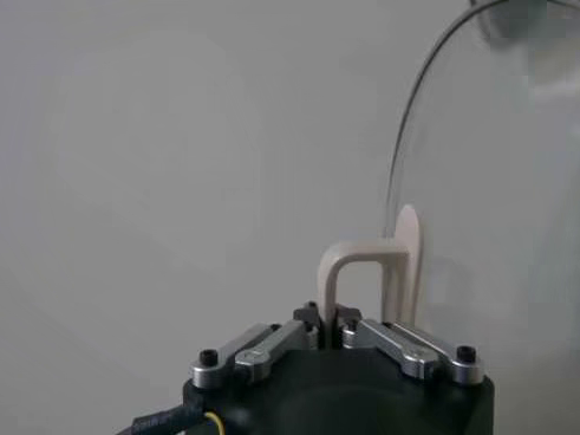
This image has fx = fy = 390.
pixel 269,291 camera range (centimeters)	62.2
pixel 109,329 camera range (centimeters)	68.0
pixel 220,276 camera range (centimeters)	63.2
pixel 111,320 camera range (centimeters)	67.7
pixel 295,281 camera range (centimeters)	61.3
